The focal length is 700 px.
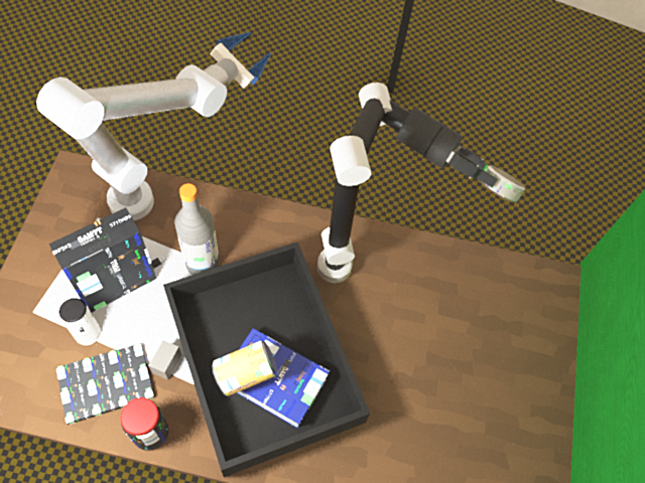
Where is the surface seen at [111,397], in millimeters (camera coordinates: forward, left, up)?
(1394, 421, -312)

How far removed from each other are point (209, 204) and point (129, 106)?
37.2 cm

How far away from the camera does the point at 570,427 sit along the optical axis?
1.44 metres

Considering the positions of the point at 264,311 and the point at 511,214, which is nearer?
the point at 264,311

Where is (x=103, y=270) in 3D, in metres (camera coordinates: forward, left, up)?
(1.382, 0.433, -0.057)

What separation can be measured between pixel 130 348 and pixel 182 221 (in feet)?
0.98

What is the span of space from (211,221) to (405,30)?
5.247 feet

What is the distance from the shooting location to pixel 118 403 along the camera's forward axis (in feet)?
4.56

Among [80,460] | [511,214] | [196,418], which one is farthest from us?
[511,214]

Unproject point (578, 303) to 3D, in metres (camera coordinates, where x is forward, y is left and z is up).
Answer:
(1.575, -0.578, -0.140)

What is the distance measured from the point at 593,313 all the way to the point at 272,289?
685 mm

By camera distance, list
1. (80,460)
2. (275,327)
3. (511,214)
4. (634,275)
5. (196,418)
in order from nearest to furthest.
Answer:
(634,275) < (196,418) < (275,327) < (80,460) < (511,214)

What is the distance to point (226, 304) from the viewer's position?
1.52 metres

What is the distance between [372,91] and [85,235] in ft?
2.04

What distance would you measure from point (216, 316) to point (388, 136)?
5.274ft

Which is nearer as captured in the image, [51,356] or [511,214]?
[51,356]

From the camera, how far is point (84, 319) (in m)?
1.36

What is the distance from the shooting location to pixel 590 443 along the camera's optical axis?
133.4 cm

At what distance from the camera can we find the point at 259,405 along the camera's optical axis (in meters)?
1.42

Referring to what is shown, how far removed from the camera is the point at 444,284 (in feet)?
5.17

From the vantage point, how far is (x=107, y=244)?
133.0cm

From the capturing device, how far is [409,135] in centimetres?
135.5
